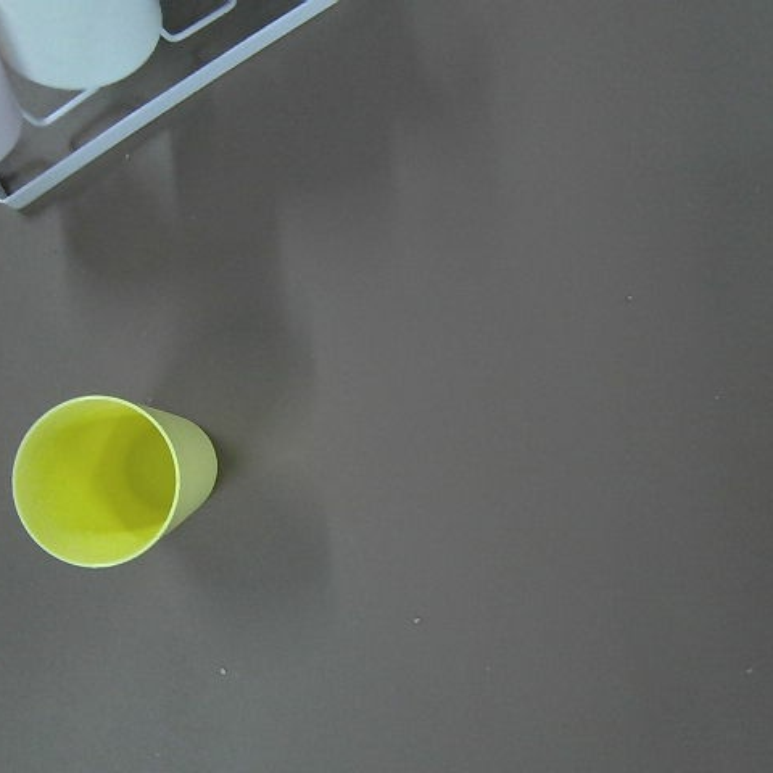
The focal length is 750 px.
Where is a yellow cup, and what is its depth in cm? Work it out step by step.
Location: (111, 471)
Edge pixels: (87, 566), (133, 405)
Apparent size = sqrt((133 - 87)^2 + (566 - 405)^2) = 167 px
Physical size: about 8.4 cm
Depth = focal length * physical size / apparent size = 750 * 8.4 / 167 = 37.7 cm
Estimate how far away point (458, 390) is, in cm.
40.0
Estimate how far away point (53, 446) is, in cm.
34.8
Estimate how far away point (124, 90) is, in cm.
41.5
